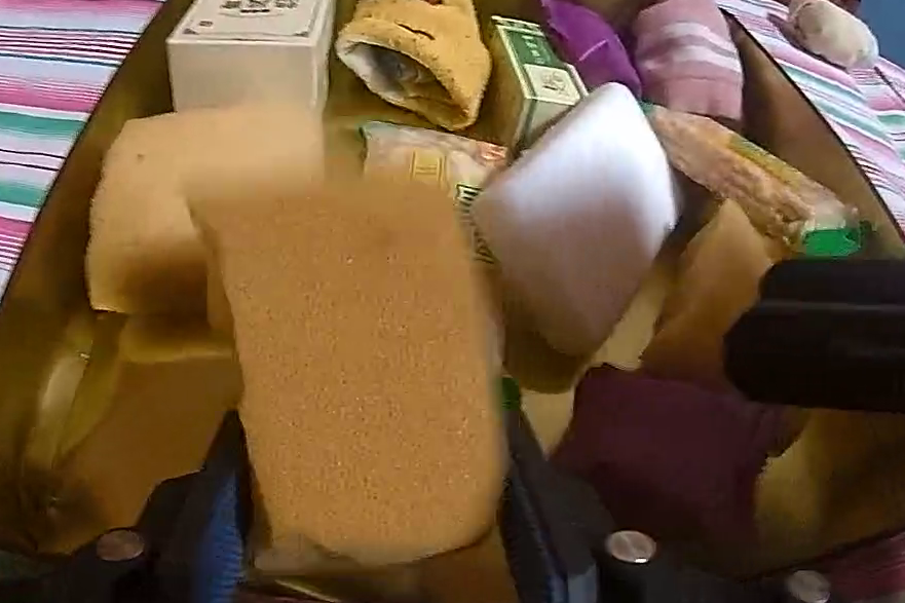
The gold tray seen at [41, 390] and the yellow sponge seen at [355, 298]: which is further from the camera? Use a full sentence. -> Of the pair the gold tray seen at [41, 390] and the yellow sponge seen at [355, 298], the one farther out is the gold tray.
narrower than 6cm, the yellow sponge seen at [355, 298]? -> Yes.
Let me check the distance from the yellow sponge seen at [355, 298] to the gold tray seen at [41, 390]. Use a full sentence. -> The yellow sponge seen at [355, 298] and the gold tray seen at [41, 390] are 4.0in apart.
